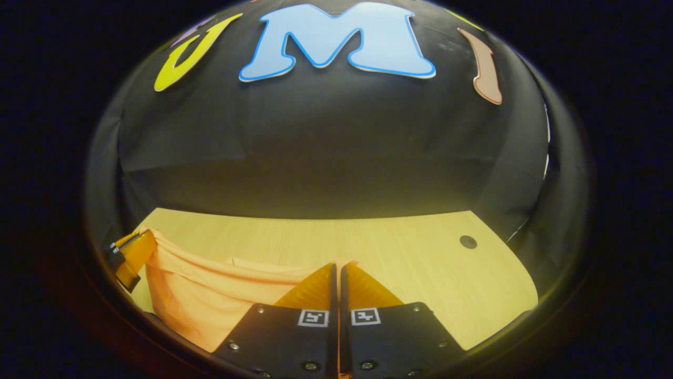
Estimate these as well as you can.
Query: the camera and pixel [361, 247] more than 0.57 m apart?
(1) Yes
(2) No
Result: 2
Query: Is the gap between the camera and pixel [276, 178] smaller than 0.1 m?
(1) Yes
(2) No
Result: 2
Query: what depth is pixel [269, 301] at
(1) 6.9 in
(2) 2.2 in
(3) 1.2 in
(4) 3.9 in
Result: 1
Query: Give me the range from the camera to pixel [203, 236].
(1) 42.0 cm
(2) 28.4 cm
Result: 2
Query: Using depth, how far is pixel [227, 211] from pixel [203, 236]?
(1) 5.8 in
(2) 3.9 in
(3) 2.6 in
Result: 2
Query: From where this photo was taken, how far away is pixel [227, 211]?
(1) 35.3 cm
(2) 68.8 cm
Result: 1
